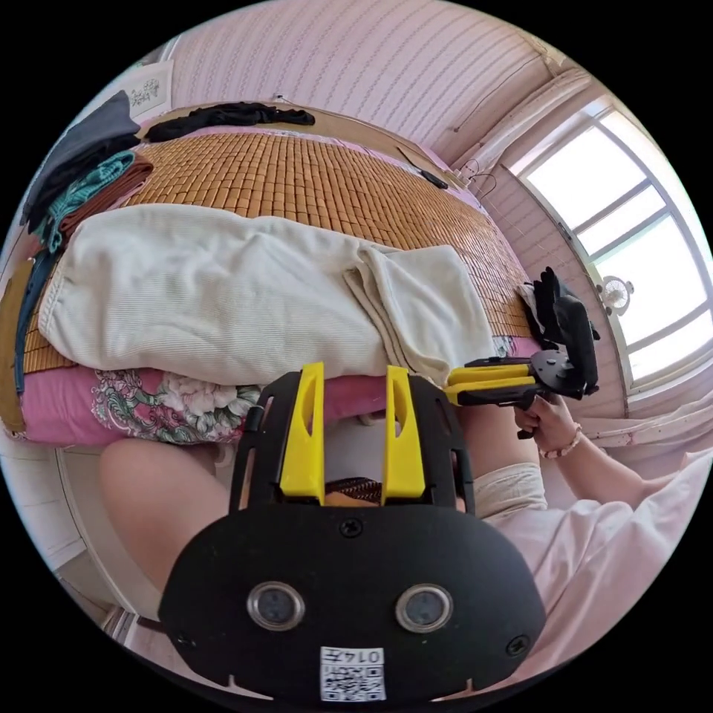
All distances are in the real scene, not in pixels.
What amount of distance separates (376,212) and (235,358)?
52.7 centimetres

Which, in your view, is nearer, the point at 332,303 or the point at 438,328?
the point at 332,303

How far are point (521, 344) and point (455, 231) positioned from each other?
0.495 m

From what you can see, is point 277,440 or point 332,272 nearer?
point 277,440

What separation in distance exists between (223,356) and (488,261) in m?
0.958

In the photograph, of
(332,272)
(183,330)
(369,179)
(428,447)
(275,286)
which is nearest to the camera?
(428,447)

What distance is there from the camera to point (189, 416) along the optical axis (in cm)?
21.0

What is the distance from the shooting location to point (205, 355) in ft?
0.621

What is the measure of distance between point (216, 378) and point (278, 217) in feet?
0.858

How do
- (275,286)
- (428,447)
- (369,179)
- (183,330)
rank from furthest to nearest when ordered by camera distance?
1. (369,179)
2. (275,286)
3. (183,330)
4. (428,447)

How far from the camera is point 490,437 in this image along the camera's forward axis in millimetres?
346

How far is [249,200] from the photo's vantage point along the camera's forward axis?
0.327 metres

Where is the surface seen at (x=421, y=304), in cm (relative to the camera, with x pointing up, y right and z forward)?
(10.8, 11.5, 36.3)

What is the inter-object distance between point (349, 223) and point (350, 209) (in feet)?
0.230

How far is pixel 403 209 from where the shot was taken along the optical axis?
549 mm

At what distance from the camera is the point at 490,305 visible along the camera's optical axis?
0.579m

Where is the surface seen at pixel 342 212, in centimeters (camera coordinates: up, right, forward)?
(36.9, -4.0, 42.9)

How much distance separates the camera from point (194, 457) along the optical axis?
234mm

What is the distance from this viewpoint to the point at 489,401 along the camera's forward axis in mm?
188

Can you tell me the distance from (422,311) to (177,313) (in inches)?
14.38

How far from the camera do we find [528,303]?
70.1cm

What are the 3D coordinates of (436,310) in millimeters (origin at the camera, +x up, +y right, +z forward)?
(105, 151, 382)

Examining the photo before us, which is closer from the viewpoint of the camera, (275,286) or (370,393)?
(275,286)
